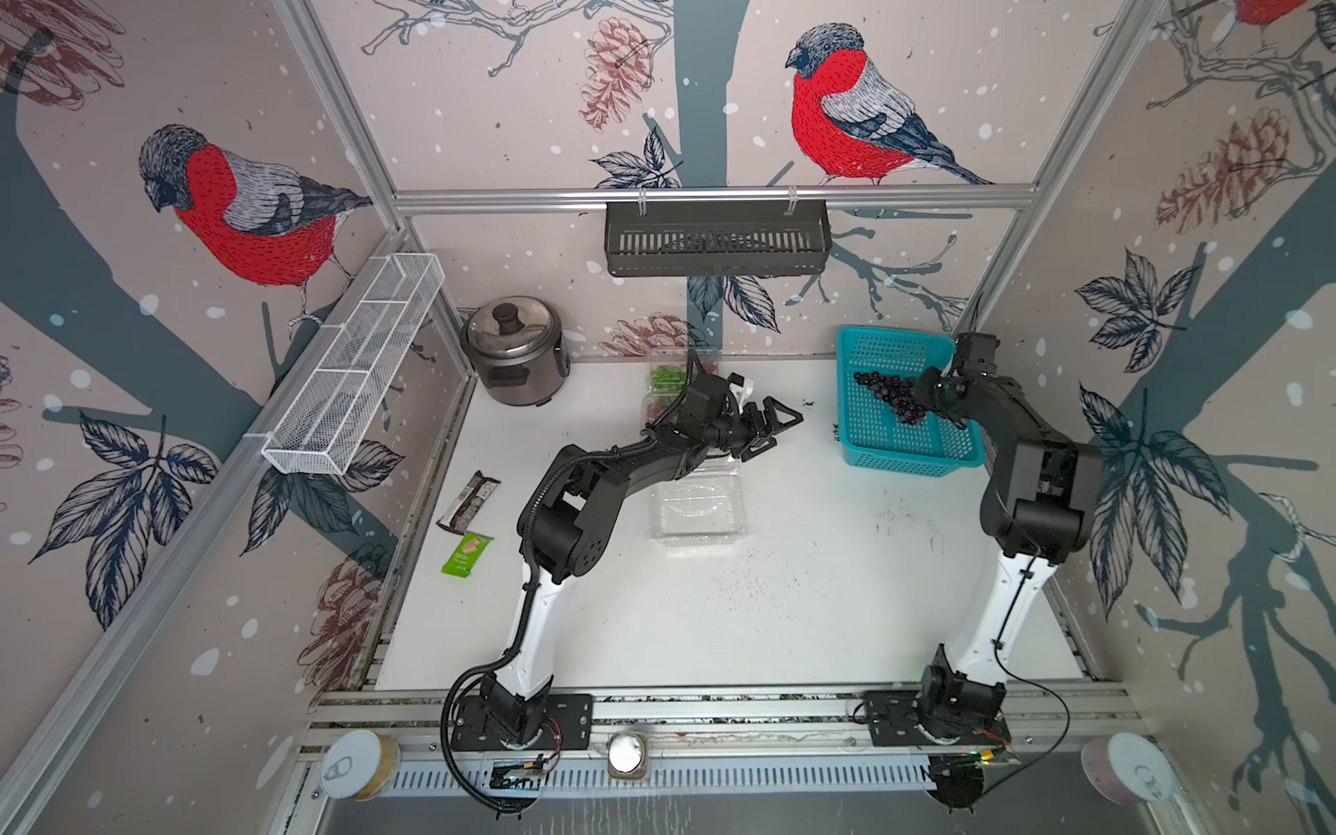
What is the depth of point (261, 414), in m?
0.666
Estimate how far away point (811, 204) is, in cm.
92.9
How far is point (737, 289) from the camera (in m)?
1.148
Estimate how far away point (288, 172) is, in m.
0.735
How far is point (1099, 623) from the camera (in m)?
0.821
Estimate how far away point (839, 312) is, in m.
1.195
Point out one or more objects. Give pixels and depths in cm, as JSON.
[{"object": "brown snack packet", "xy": [467, 504], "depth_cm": 97.2}, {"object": "white wire mesh shelf", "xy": [393, 298], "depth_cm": 91.2}, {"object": "green snack packet", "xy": [460, 561], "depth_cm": 90.6}, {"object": "black hanging wire basket", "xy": [644, 239], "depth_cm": 95.7}, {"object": "silver rice cooker", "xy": [518, 348], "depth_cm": 101.4}, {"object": "white tape roll", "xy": [1122, 768], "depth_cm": 66.3}]
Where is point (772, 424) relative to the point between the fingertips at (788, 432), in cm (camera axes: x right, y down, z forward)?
-4.6, -1.8, -9.5
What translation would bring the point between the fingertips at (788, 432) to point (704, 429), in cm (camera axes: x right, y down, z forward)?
-15.9, -1.2, -12.4
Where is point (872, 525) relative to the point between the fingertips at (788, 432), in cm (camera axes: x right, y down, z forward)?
16.5, 17.7, 2.8
